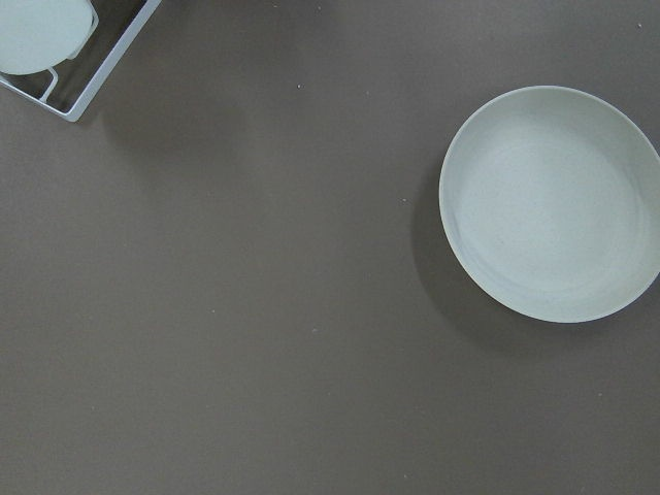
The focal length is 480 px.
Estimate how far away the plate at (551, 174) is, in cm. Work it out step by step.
Actual size ≈ 19.7 cm
Opposite edges: (549, 87), (549, 320)
Size in the image = 320 − 87 = 233 px
Depth = focal length × actual size ÷ size in the image = 480 × 19.7 ÷ 233 = 40.6 cm
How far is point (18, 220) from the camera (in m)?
0.377
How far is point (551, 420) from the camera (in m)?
0.391
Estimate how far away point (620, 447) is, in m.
0.393
